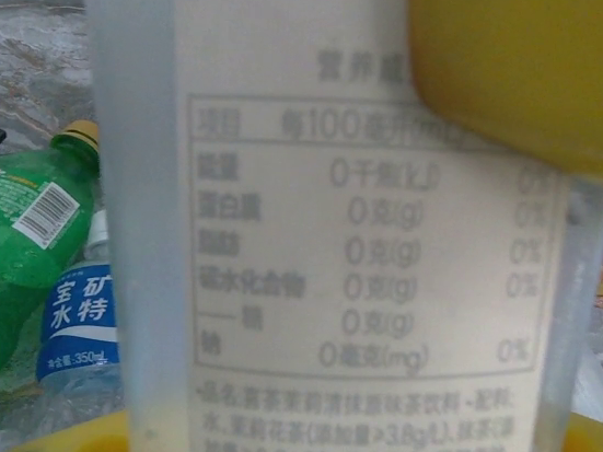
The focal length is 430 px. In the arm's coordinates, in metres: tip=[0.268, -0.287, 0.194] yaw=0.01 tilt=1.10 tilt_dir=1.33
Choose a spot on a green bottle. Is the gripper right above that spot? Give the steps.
Green bottle: at (30, 201)
Going straight down, the gripper lands at: (327, 408)
Gap right in the image ≈ -0.100 m
Gap up in the image ≈ 0.104 m
Image right, in the arm's axes = (cos(yaw), sin(yaw)) = (cos(0.01), sin(0.01)) = (1.000, 0.010)
Image up, in the arm's axes = (-sin(yaw), cos(yaw)) = (-0.010, 1.000)
Move = gap right × image right + gap up × image up = -0.100 × (1.000, 0.010) + 0.104 × (-0.010, 1.000) = (-0.101, 0.103) m
Target = tip + move = (0.268, -0.287) + (-0.101, 0.103) = (0.167, -0.184) m
Distance to move = √((-0.101)² + 0.103²) = 0.144 m
Lined up (within 0.02 m)? 0.144 ≥ 0.02, so no
